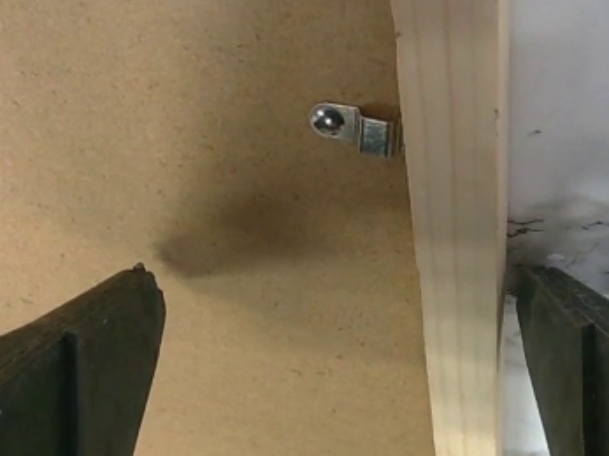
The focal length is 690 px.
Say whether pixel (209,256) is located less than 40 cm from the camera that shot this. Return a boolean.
True
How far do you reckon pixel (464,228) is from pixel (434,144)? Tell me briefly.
The actual distance between pixel (464,228) and pixel (434,144) is close to 1.9 cm.
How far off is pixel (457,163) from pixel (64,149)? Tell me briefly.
The real-world distance between pixel (64,149) and pixel (457,163) is approximately 8.9 cm.
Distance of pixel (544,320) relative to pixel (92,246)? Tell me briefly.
The estimated distance from pixel (544,320) to pixel (92,246) is 10.9 cm.
